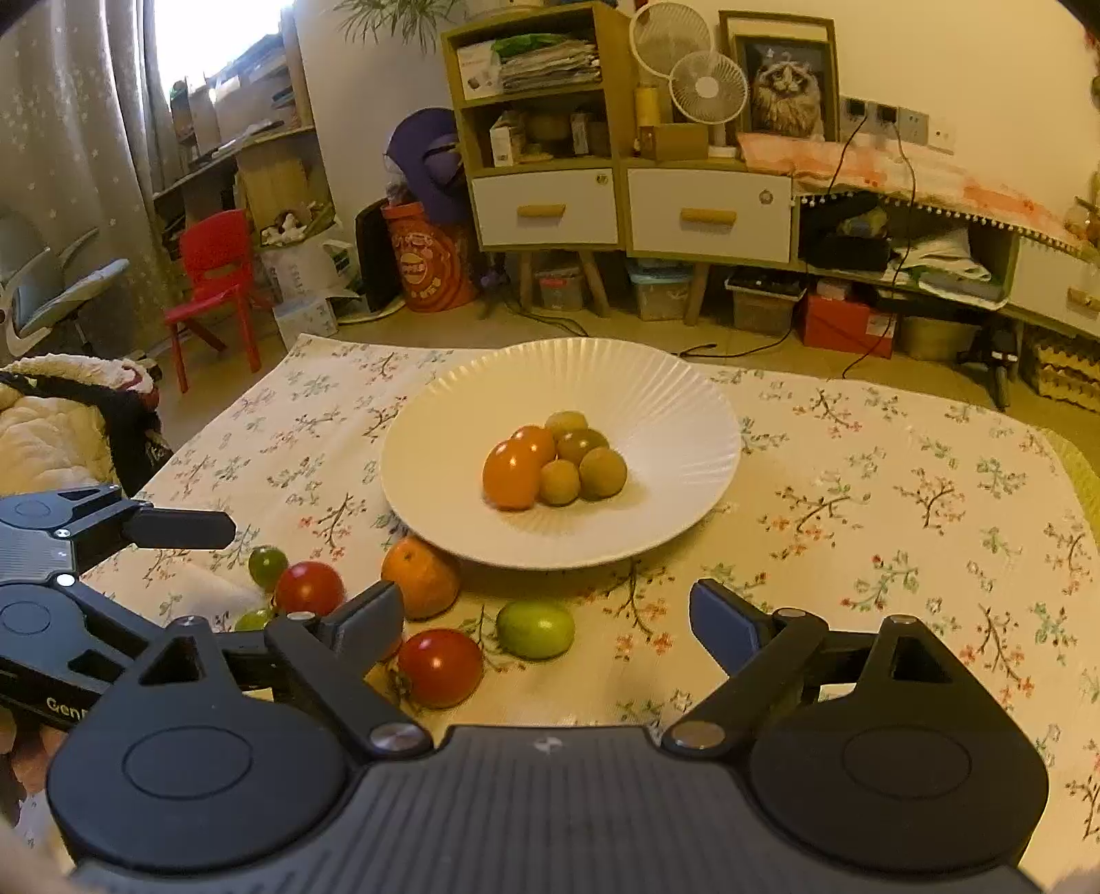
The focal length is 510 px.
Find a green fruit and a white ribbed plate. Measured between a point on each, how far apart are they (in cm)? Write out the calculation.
Green fruit: pixel (535, 627), depth ≈ 21.8 cm
White ribbed plate: pixel (653, 412), depth ≈ 32.8 cm
Offset across the image ≈ 12.9 cm
Depth offset = 32.8 - 21.8 = 11.0 cm
Straight-line distance = √(offset across the image² + depth offset²) = √(12.9² + 11.0²) = 17.0 cm
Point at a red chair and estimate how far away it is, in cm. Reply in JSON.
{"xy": [213, 275], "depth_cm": 139.2}
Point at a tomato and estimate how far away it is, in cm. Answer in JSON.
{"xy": [440, 667], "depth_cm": 20.2}
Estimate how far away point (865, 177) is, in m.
0.772
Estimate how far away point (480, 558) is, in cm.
22.8
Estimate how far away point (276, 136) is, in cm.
130.5
